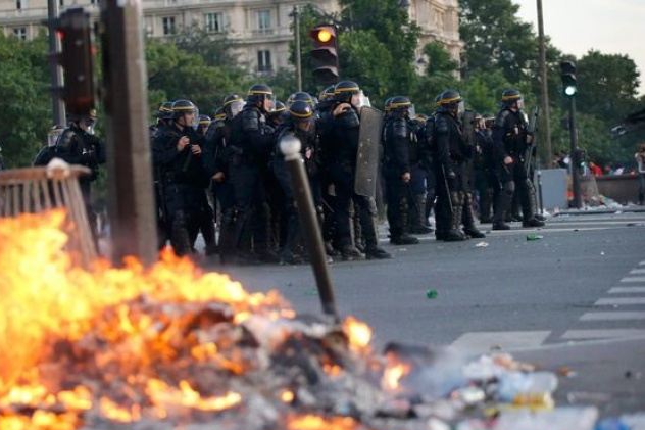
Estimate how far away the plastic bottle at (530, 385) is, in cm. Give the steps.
Endpoints: (496, 386), (557, 386)
True span ≈ 29.1 cm
Apparent span = 557 − 496 = 61 px
Focal length ≈ 1810 px
Depth = focal length × true span / apparent span = 1810 × 29.1 / 61 = 863.5 cm
